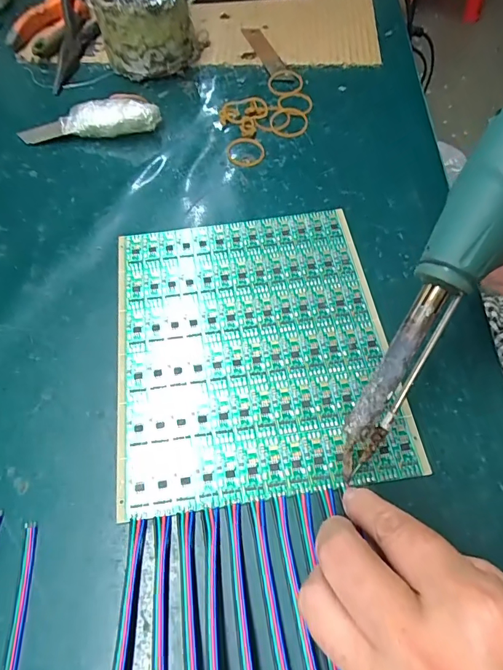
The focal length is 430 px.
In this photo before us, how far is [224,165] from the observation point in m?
0.361

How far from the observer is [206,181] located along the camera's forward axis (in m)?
0.352

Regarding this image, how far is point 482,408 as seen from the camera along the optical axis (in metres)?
0.248

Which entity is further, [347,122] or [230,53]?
[230,53]

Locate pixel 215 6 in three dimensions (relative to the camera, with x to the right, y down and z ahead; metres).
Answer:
(-0.040, -0.364, 0.479)

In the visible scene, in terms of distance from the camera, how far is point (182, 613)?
20.3cm

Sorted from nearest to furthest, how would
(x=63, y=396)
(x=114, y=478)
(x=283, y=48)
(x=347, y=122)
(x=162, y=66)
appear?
1. (x=114, y=478)
2. (x=63, y=396)
3. (x=347, y=122)
4. (x=162, y=66)
5. (x=283, y=48)

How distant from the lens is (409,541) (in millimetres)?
165

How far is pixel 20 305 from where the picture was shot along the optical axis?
0.293m

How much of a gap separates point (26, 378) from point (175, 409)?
0.320ft

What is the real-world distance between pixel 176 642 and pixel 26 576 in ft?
0.267

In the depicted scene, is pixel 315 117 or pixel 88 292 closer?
pixel 88 292

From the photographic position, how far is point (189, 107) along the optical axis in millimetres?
402

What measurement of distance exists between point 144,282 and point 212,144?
0.149 metres

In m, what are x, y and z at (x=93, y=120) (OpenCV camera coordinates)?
(-0.136, -0.184, 0.371)

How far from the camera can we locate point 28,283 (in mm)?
303

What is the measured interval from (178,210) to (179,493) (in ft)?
0.685

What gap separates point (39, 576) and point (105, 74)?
445 mm

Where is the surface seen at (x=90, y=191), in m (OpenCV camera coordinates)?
(-0.130, -0.116, 0.348)

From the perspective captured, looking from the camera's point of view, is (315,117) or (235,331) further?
(315,117)

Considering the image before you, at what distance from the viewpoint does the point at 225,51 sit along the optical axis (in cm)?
44.8

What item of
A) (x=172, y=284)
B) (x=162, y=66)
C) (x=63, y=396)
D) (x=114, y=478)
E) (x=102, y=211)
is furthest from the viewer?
(x=162, y=66)

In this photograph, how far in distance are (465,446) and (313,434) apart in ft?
0.270
